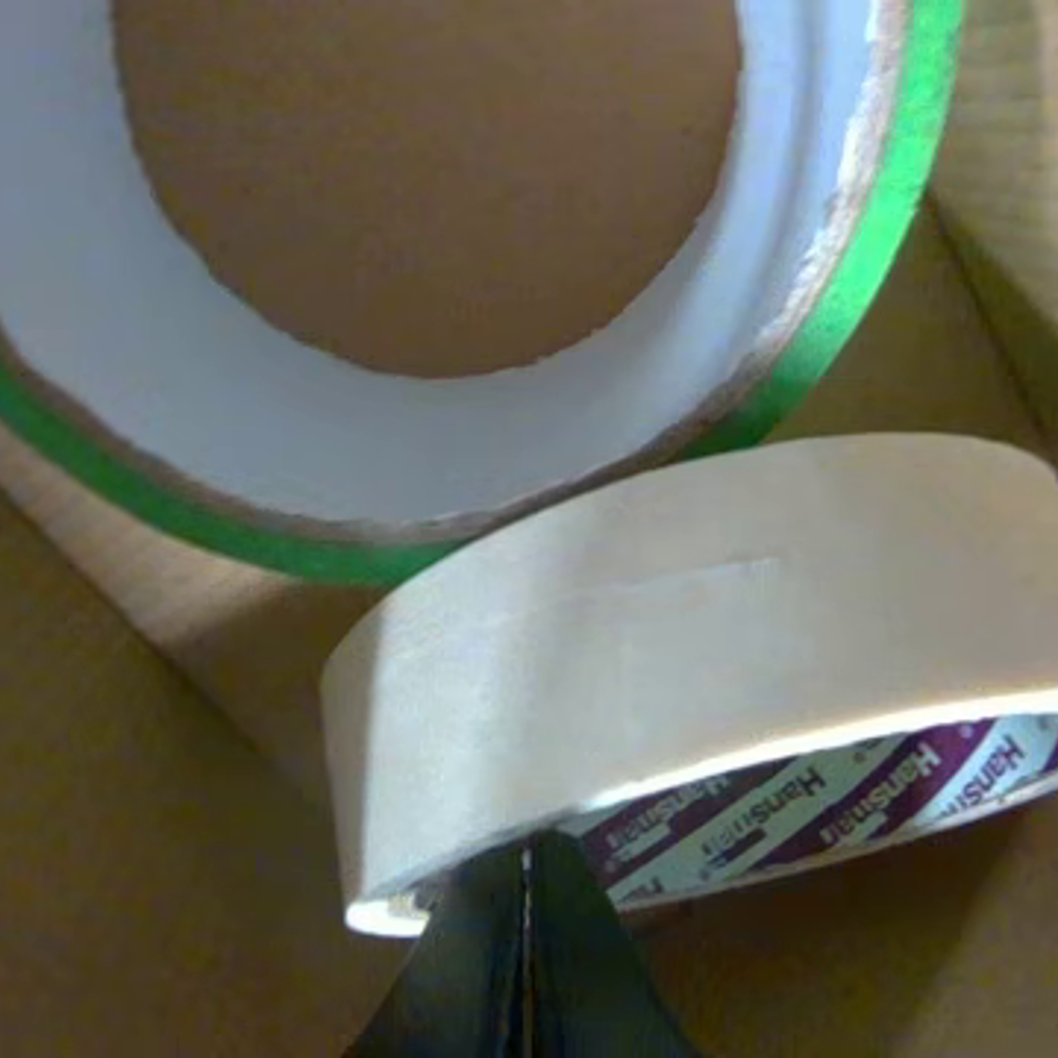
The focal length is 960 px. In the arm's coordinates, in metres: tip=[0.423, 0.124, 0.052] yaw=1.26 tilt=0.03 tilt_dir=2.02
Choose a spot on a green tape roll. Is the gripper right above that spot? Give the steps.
Green tape roll: pixel (333, 545)
Going straight down, the gripper lands at: (521, 600)
Offset right in the image ≈ -0.019 m
Offset up in the image ≈ 0.032 m
Image right, in the arm's axes = (cos(yaw), sin(yaw)) = (cos(1.26), sin(1.26)) = (0.306, 0.952)
Image up, in the arm's axes = (-sin(yaw), cos(yaw)) = (-0.952, 0.306)
Move = offset right × image right + offset up × image up = -0.019 × (0.306, 0.952) + 0.032 × (-0.952, 0.306) = (-0.036, -0.008) m
New position = tip + move = (0.423, 0.124) + (-0.036, -0.008) = (0.387, 0.116) m
Distance to move = √((-0.036)² + (-0.008)²) = 0.037 m
Lined up (within 0.02 m)? 0.037 ≥ 0.02, so no
